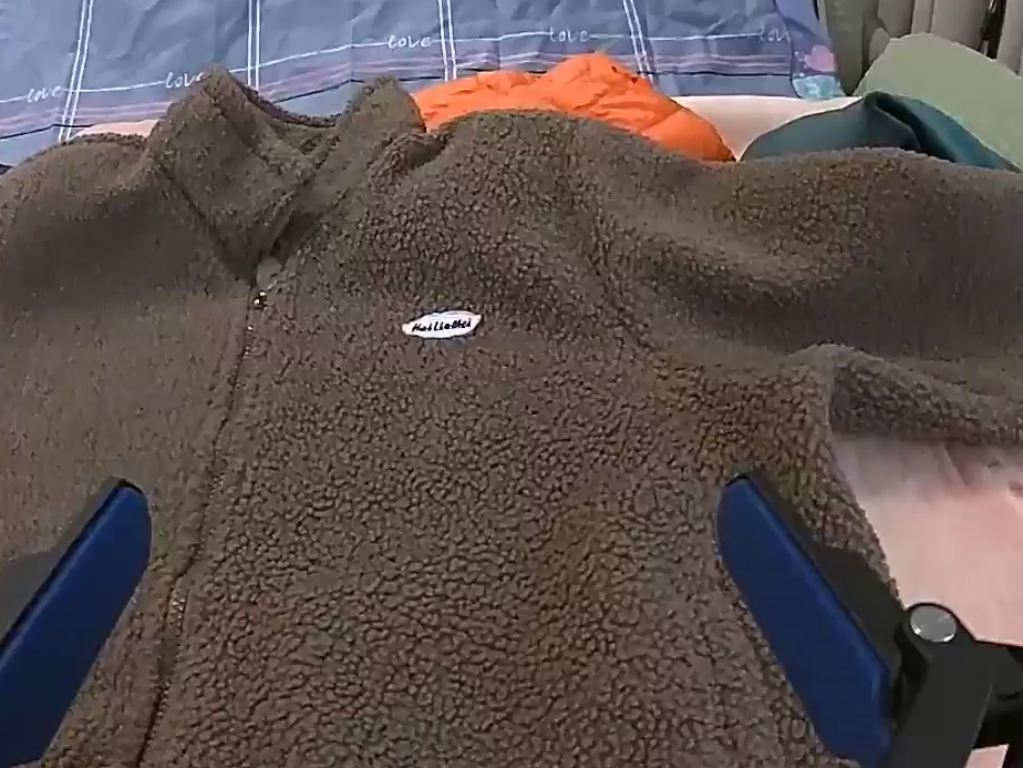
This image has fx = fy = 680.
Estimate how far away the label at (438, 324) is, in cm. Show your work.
Physical span ≈ 4.1 cm
Opposite edges: (403, 324), (479, 324)
Span in pixels = 479 - 403 = 76 px
Distance from the camera = focal length × physical span / span in pixels = 680 × 4.1 / 76 = 36.7 cm
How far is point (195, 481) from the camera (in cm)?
28.4
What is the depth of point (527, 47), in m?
1.029
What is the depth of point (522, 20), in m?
1.030
